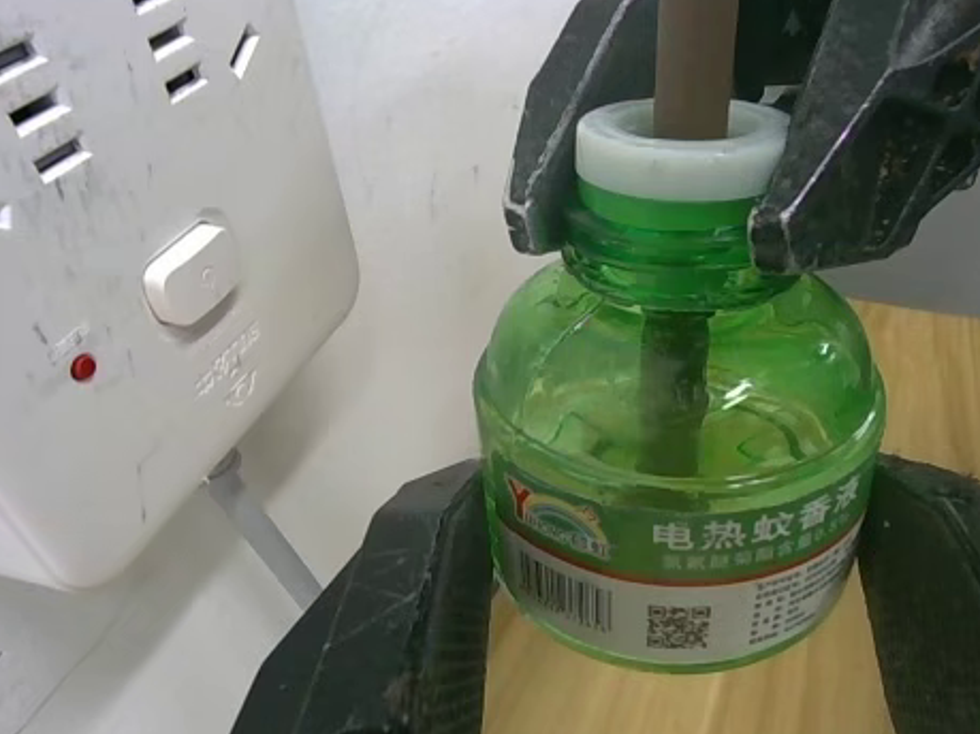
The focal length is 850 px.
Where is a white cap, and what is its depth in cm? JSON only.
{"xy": [618, 156], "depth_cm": 7.2}
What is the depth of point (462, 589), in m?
0.077
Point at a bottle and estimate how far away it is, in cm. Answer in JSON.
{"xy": [680, 402], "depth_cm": 7.8}
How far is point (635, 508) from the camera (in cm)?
7.7
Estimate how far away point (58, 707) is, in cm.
16.1
